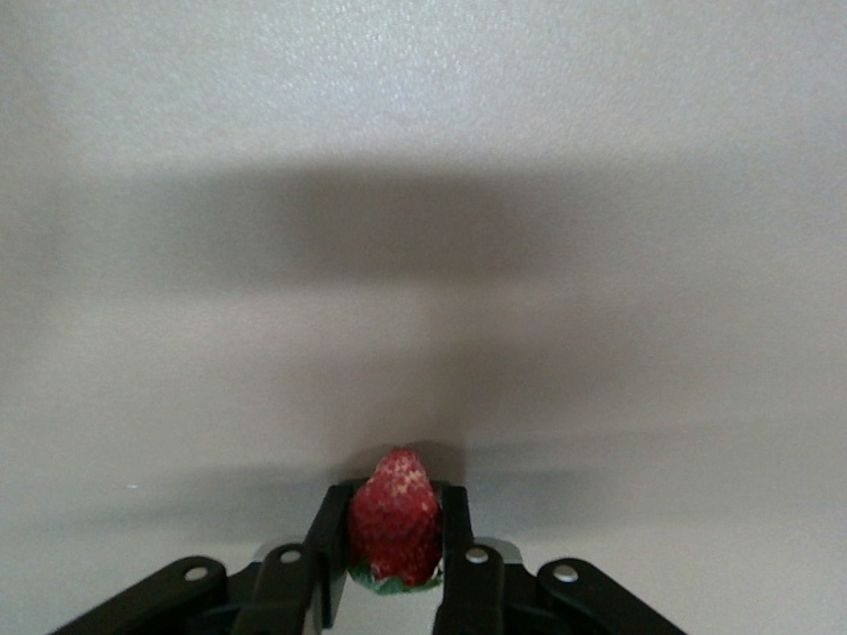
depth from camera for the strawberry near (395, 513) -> roughly 5.1 in
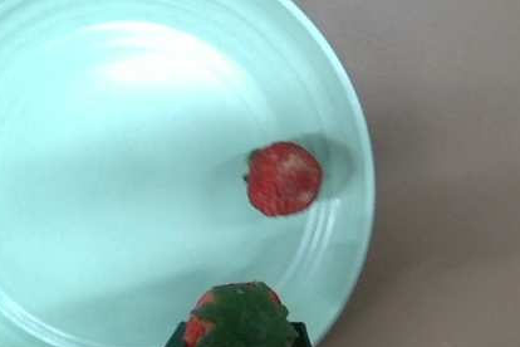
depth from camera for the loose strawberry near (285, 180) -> roughly 7.2 in
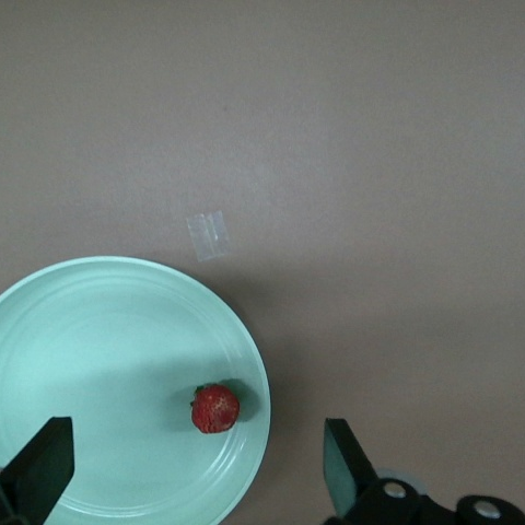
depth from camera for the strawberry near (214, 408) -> roughly 10.2 in
